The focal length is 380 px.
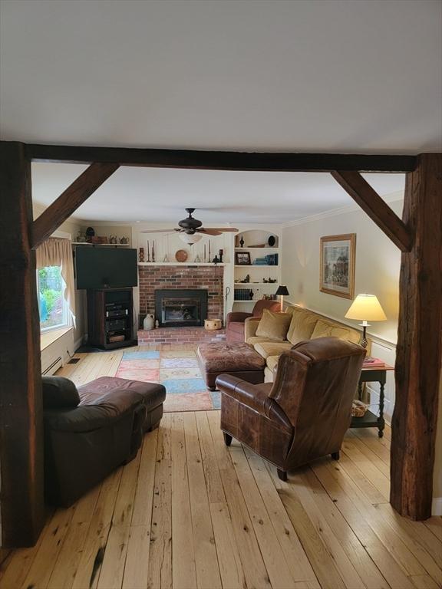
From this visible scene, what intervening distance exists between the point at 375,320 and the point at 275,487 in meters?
1.77

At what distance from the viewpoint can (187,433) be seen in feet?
11.8

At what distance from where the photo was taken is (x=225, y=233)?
304 inches

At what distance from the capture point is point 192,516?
2.47 metres

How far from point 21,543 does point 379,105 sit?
2948 mm

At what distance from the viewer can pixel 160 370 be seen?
5527mm

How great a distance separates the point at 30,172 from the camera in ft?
7.04

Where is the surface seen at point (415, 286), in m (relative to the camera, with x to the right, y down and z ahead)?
(1.18, -0.05, 2.30)

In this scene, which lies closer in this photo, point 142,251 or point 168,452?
point 168,452

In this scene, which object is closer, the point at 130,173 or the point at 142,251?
the point at 130,173

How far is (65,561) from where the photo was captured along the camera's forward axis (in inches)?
82.4

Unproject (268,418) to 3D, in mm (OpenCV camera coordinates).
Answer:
(352, 910, 2775)

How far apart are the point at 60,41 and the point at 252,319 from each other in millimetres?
5230

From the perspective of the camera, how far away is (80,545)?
7.25ft

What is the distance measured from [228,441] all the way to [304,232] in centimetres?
411

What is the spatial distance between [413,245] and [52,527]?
2839 mm

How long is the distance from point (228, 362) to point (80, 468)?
2.33m

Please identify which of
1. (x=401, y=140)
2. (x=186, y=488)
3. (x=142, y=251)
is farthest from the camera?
(x=142, y=251)

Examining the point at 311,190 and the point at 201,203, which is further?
the point at 201,203

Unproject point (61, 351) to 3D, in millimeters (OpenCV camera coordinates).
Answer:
(-2425, 866, 5730)

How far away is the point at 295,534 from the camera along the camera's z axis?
2309mm

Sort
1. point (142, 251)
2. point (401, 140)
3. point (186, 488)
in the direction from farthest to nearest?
1. point (142, 251)
2. point (186, 488)
3. point (401, 140)

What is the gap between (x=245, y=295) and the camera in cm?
796
